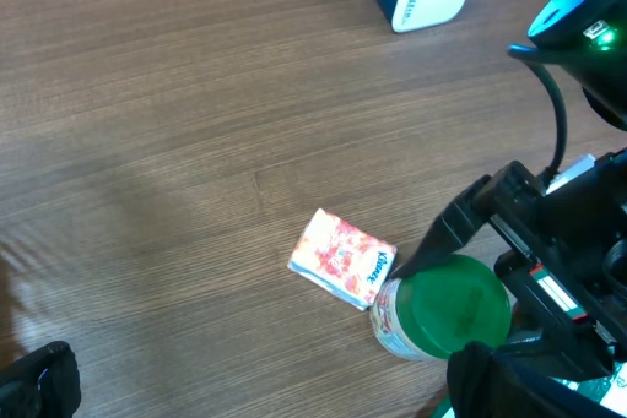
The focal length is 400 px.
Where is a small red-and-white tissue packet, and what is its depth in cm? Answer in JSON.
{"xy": [340, 258], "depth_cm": 31.6}
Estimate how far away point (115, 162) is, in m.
0.361
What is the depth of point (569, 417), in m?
0.062
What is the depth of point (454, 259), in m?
0.261
